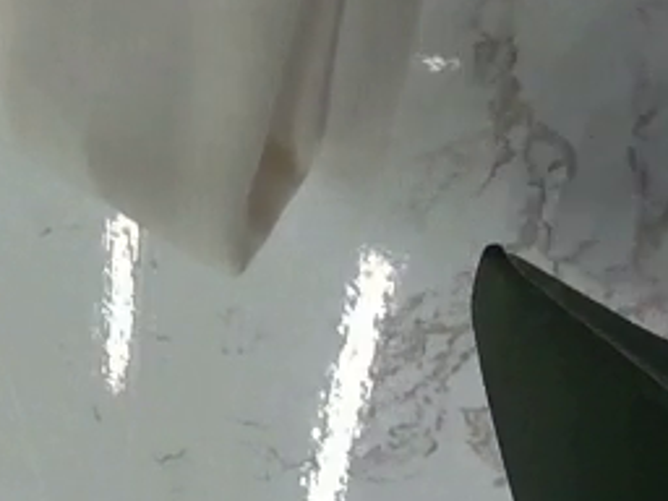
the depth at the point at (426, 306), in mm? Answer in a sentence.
Relative to the camera, the point at (426, 306) sits at a depth of 181 mm.
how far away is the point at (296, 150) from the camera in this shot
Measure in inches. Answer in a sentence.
The distance from the camera to the point at (296, 150) is 6.8 in.
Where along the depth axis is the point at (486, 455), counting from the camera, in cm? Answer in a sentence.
The point at (486, 455) appears at a camera distance of 19.2 cm.
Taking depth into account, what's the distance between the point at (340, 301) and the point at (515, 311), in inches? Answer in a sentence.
In the real scene, the point at (340, 301) and the point at (515, 311) are separated by 2.3 in, point to point.
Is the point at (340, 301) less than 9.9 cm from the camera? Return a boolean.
False
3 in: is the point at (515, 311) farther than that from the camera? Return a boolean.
True
